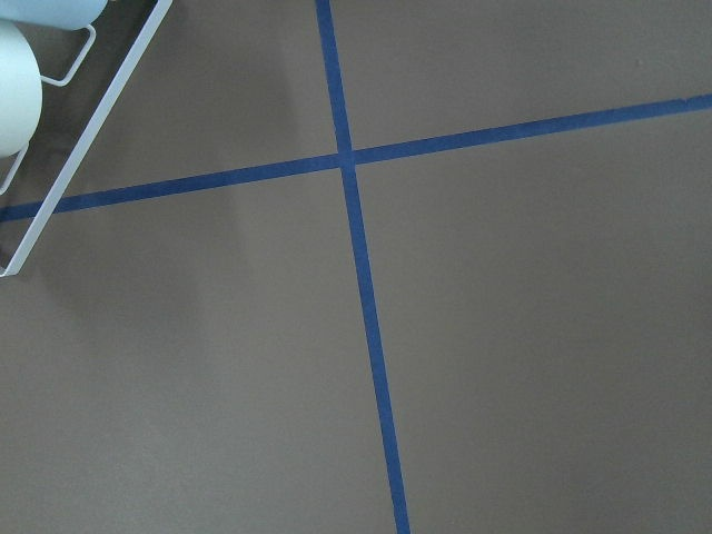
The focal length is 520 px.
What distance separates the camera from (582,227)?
36.0 cm

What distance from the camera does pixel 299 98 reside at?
1.156 feet

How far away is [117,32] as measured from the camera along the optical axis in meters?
0.344

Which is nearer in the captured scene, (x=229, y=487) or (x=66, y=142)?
(x=66, y=142)

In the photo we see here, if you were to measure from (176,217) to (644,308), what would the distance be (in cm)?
33.6

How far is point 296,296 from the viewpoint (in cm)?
36.6

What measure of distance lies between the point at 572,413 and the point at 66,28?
1.304ft

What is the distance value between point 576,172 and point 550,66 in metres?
0.074

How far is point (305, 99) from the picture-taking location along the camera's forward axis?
352mm

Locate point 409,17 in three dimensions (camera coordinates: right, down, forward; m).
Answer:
(0.036, -0.170, 0.347)

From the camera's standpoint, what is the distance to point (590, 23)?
0.347 meters

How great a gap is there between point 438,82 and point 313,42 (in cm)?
8.9

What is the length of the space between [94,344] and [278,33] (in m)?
0.252

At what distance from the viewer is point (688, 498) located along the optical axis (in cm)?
38.0

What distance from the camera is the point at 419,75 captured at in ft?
1.150

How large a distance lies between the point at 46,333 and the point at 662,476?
459 millimetres

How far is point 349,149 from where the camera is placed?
0.356 m

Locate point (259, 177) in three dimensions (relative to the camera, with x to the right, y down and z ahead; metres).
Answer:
(-0.067, -0.064, 0.358)

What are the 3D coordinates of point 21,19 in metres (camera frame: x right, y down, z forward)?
(-0.160, -0.120, 0.245)

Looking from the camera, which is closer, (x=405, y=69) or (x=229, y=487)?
(x=405, y=69)

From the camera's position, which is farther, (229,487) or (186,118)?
(229,487)
